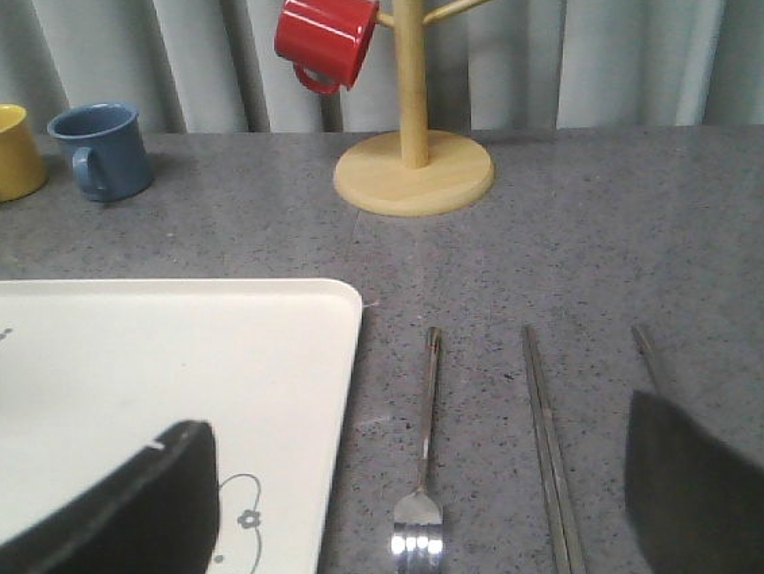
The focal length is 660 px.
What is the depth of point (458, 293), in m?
0.48
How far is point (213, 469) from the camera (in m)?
0.11
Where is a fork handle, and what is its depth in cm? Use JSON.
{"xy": [433, 336], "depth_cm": 44.0}
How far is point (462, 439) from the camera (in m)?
0.37
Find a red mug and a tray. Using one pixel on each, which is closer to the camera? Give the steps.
Red mug: pixel (325, 27), depth ≈ 51.4 cm
Tray: pixel (97, 363), depth ≈ 43.1 cm
Depths: 43.1 < 51.4
Answer: tray
